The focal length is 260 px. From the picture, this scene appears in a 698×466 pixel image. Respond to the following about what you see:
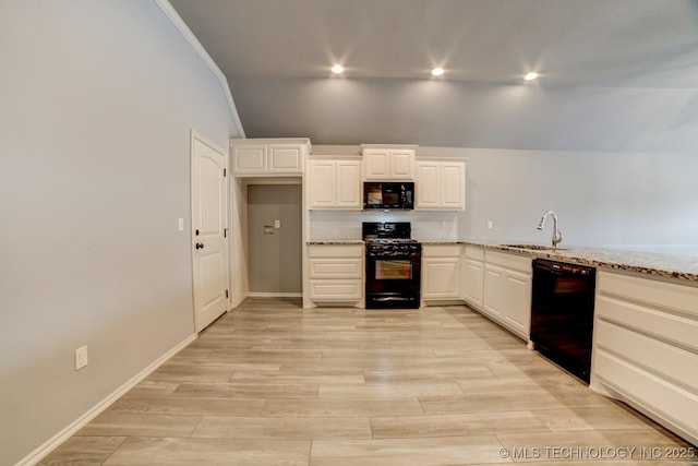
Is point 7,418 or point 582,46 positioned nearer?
point 7,418

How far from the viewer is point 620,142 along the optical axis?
438 centimetres

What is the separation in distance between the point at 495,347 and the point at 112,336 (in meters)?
3.09

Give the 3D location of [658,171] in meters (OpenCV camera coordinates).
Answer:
(5.36, -1.06, 4.59)

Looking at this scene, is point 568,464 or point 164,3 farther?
point 164,3

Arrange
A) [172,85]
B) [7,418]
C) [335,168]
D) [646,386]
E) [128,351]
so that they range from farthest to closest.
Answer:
[335,168]
[172,85]
[128,351]
[646,386]
[7,418]

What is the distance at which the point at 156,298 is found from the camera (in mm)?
2199

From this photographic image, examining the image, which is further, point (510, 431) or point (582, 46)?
point (582, 46)

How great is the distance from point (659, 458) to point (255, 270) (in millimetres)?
4247

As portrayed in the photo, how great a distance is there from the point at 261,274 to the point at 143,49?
3.03 metres

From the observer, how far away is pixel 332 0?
7.45 feet

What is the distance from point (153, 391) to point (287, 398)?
971 mm

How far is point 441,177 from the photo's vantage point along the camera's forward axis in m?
4.04

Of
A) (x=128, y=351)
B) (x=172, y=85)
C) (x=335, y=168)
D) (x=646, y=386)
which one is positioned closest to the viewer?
(x=646, y=386)

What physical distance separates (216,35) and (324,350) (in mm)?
3229

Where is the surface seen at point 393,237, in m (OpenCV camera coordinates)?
(0.70, 0.07, 4.19)

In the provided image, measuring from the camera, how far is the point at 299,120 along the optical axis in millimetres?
3867

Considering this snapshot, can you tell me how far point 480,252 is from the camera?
334cm

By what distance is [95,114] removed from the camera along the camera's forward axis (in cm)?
165

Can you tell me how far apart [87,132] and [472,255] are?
387 centimetres

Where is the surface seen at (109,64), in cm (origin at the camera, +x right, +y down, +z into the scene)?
(-158, -111, 174)

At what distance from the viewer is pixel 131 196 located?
193 centimetres

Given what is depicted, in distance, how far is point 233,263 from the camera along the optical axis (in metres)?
3.70
